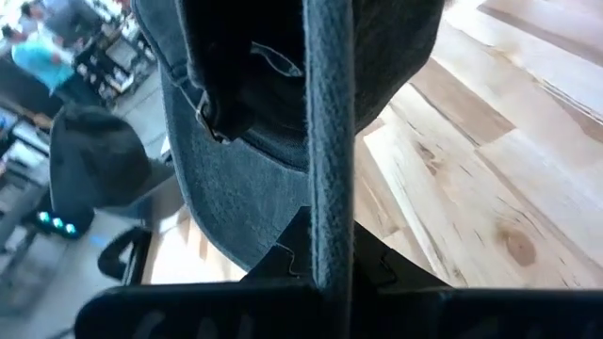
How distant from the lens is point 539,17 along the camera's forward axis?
35.7 centimetres

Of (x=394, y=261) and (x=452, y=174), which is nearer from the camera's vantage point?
(x=394, y=261)

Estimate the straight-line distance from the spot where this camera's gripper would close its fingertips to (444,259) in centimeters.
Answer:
19.6

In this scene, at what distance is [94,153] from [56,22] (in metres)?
5.008

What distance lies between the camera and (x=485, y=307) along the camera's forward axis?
3.5cm

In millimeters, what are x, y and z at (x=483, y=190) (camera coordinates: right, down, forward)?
(164, 17, 276)

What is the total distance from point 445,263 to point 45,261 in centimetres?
414.9

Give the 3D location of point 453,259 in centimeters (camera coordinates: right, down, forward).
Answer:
(12.7, 7.4, 25.7)

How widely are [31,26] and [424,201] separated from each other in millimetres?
5307

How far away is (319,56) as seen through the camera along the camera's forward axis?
58 mm

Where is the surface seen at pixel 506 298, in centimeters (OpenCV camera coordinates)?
(2.3, 1.5, 3.5)

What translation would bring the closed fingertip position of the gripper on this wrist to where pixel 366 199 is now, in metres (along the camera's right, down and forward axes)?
(0.060, 0.011, 0.234)

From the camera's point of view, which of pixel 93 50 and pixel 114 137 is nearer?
pixel 114 137

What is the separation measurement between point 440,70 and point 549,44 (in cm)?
11.2

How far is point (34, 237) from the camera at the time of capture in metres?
3.227

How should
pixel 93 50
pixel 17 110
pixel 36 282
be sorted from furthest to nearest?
pixel 93 50 > pixel 17 110 > pixel 36 282

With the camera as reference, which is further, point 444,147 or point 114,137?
point 114,137

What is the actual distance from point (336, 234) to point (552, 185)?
0.271 metres

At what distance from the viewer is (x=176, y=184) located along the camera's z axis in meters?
0.471

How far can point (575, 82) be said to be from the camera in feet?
0.943

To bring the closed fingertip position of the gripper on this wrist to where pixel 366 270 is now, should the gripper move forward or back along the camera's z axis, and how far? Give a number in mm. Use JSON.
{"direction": "back", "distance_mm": 45}

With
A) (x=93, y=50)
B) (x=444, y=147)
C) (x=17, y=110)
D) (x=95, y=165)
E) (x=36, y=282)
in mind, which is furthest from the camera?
(x=93, y=50)

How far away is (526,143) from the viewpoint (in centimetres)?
27.9

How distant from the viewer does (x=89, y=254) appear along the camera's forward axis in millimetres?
2773

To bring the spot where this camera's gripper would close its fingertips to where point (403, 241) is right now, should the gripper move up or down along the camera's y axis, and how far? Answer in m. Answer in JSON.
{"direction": "down", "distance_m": 0.047}

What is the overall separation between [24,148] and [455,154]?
4805 mm

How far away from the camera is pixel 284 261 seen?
0.068 metres
